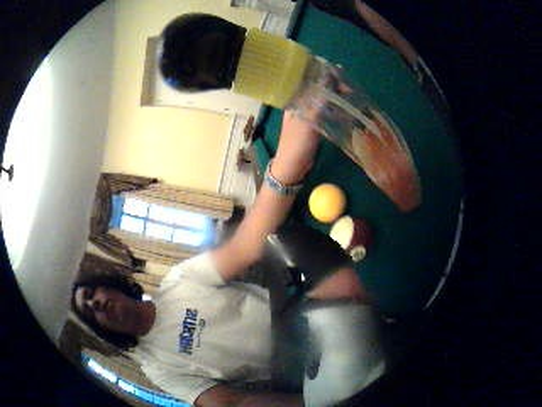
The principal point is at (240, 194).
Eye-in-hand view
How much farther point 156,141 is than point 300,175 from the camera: 1.97 metres.
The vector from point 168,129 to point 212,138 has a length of 0.88 metres.
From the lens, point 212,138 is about 2.31 metres away.
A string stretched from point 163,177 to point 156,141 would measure 0.72 metres.
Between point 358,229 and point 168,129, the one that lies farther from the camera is point 168,129.
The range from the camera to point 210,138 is 2.31 metres.
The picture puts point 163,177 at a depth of 2.36 metres.
